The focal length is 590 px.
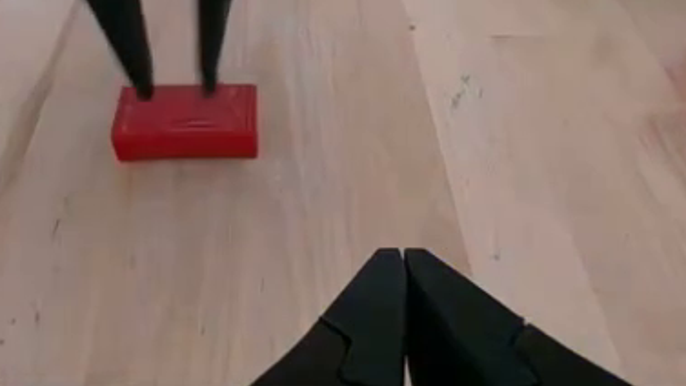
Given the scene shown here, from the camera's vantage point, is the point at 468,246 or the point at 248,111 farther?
the point at 248,111

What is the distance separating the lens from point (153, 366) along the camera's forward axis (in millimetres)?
205

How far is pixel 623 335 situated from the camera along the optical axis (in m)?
0.222

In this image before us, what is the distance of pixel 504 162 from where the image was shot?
276 millimetres

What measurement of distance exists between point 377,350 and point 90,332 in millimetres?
174

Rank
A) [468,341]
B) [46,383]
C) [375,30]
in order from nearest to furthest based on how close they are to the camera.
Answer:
[468,341]
[46,383]
[375,30]

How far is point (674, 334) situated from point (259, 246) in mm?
162

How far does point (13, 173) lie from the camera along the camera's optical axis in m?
0.254

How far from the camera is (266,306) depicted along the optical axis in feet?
0.729

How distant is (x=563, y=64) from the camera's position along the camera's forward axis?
32.7 centimetres

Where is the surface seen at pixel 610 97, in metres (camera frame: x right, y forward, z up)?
(0.142, 0.311, 0.051)

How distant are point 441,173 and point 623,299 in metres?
0.090

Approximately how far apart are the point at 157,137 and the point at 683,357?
225 millimetres

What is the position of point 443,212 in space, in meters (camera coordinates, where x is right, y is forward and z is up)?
(0.043, 0.256, -0.008)

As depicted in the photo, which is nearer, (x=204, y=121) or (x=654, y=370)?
(x=654, y=370)

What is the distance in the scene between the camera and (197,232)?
24.1 centimetres

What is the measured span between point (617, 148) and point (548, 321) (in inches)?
4.30

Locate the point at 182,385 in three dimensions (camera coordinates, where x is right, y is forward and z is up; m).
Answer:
(-0.054, 0.201, -0.064)

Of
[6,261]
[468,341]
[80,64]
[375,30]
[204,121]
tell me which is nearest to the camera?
[468,341]

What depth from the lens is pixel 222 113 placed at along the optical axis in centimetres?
26.2

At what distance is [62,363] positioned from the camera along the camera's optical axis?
0.203 metres

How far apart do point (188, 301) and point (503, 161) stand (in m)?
0.154

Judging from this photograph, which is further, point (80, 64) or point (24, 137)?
point (80, 64)
